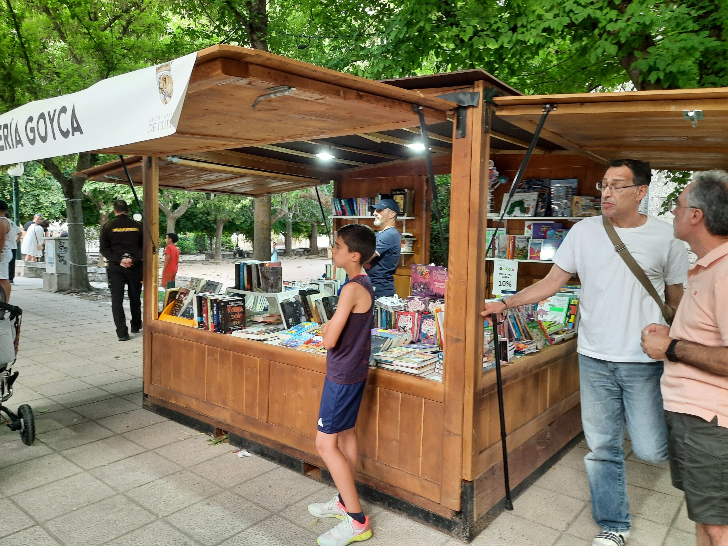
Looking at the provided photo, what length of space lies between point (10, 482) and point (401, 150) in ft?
15.5

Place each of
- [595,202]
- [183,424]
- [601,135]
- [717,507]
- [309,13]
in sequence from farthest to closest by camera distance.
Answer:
[309,13]
[595,202]
[183,424]
[601,135]
[717,507]

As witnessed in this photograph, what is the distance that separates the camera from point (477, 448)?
294 centimetres

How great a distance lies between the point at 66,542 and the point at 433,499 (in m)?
2.04

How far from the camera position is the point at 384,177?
291 inches

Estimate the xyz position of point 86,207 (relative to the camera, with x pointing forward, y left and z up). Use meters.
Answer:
(29.39, 16.02, 3.76)

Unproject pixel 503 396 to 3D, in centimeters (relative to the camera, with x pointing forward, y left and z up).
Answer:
(324, -89, -78)

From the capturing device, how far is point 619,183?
262 cm

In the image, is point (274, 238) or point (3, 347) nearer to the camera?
point (3, 347)

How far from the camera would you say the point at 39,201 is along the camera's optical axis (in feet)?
80.8

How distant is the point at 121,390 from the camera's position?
5.41 meters

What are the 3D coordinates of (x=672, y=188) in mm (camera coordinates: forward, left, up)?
(10570, -6394, 1758)

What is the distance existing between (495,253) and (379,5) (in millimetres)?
4184

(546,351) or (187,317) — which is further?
(187,317)

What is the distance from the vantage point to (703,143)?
3459 millimetres

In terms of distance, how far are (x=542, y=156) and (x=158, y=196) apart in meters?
4.33

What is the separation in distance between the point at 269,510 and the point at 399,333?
4.81ft

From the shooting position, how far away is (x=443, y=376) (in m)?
2.97

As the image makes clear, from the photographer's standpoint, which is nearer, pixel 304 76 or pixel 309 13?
pixel 304 76

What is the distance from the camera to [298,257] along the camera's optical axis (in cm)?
3719

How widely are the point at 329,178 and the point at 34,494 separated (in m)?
5.09

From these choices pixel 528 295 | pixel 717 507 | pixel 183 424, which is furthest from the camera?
pixel 183 424

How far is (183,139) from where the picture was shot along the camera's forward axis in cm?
376
